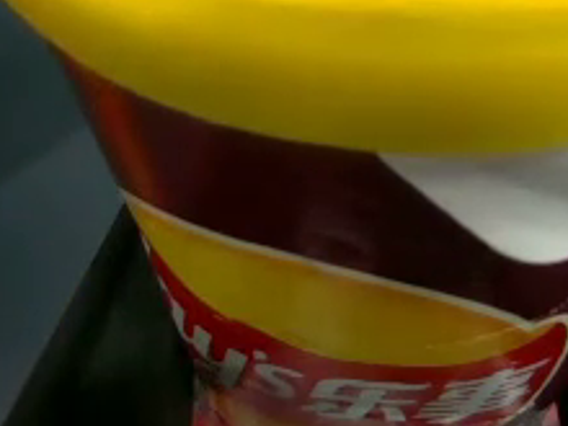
Range to the maroon can @ x=367, y=401? Roughly is fine.
78 mm

Range to pixel x=339, y=383? Roughly is fine.
77 mm

Range to pixel x=249, y=424? Roughly is fine.
93 mm

Range to pixel x=326, y=311? Roughly is fine.
67 mm

